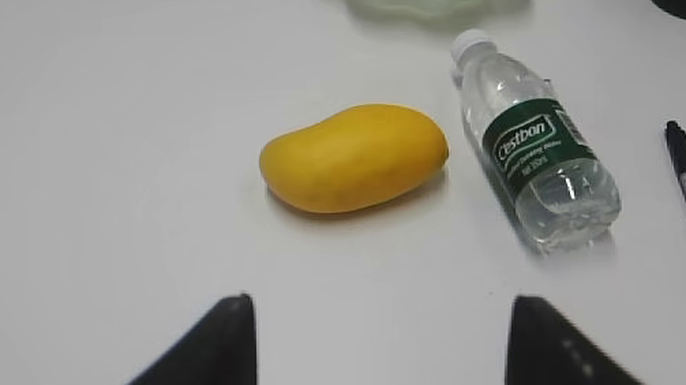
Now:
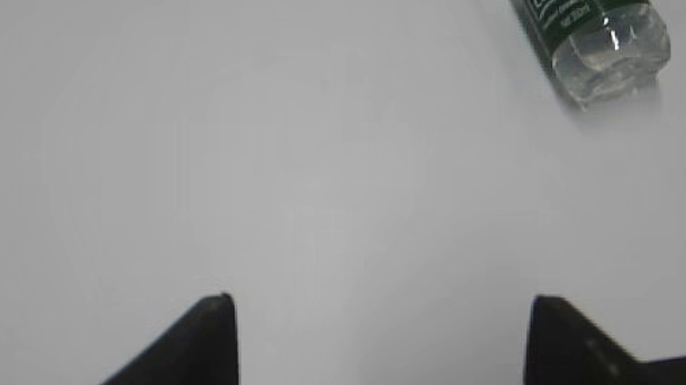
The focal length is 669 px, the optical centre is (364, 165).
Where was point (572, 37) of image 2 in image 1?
[532, 183]
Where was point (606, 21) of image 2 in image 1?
[560, 170]
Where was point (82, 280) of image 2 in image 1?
[42, 383]
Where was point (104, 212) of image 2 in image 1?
[78, 319]
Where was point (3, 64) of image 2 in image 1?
[11, 182]
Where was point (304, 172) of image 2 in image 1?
[280, 294]
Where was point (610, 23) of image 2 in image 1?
[564, 172]
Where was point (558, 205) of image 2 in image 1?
hidden
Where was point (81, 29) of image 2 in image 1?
[90, 158]
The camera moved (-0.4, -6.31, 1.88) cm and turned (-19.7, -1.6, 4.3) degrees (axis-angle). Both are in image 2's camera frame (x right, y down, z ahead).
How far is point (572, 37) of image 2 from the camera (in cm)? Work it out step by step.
In image 1: (532, 183)
Lens distortion: small
Without the rotation = (532, 183) rotated by (19.7, 1.6, -4.3) degrees = (554, -70)
Disparity in y = -70 − 37 = -107 px
Pixels from centre = -70 − 165 = -235 px
Depth = (focal length × move down − pixels from centre × move ahead) / disparity = (669 × (-6.31) − (-235) × 1.88) / (-107) = (-4221.39 − (-441.8)) / (-107) = -3779.59 / (-107) = 35.3 cm
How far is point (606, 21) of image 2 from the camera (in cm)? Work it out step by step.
In image 1: (560, 170)
Lens distortion: small
Without the rotation = (560, 170) rotated by (19.7, 1.6, -4.3) degrees = (585, -87)
Disparity in y = -87 − 21 = -108 px
Pixels from centre = -87 − 165 = -252 px
Depth = (focal length × move down − pixels from centre × move ahead) / disparity = (669 × (-6.31) − (-252) × 1.88) / (-108) = (-4221.39 − (-473.76)) / (-108) = -3747.63 / (-108) = 34.7 cm
